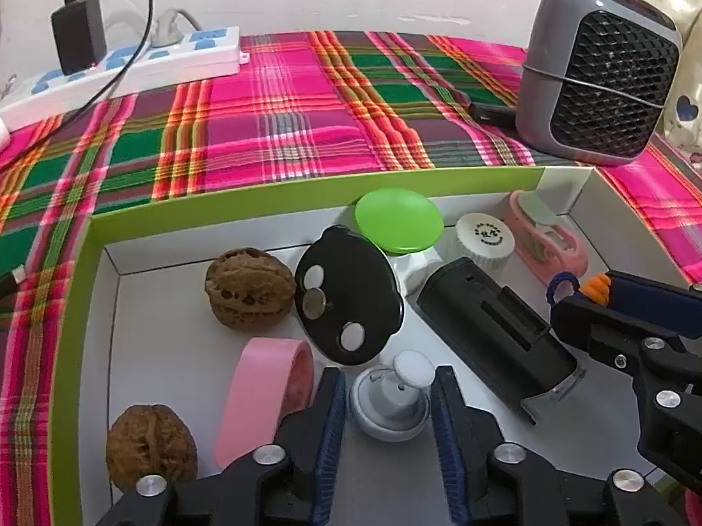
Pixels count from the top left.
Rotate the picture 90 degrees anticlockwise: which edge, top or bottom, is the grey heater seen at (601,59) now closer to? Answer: top
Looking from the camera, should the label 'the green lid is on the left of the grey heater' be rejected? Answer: no
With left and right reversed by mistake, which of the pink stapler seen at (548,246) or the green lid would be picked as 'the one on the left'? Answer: the pink stapler
